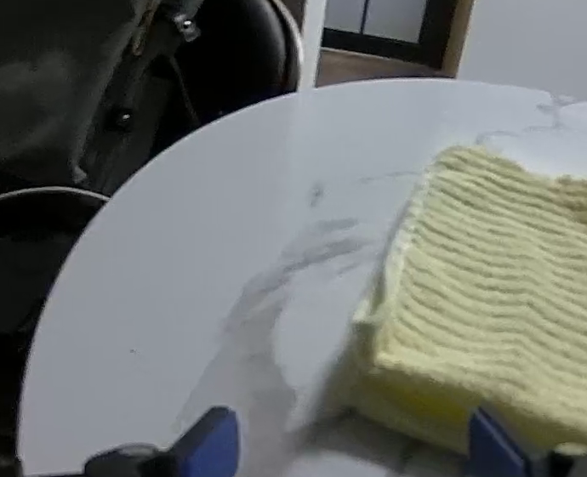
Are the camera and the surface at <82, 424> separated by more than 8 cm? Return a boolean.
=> True
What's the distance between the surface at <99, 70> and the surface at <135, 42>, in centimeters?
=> 4.9 cm
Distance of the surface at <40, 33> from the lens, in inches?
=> 22.8 in
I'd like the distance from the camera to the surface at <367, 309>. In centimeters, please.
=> 23.0 cm
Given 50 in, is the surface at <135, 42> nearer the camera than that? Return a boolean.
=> True
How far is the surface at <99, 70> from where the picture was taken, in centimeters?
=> 58.7 cm
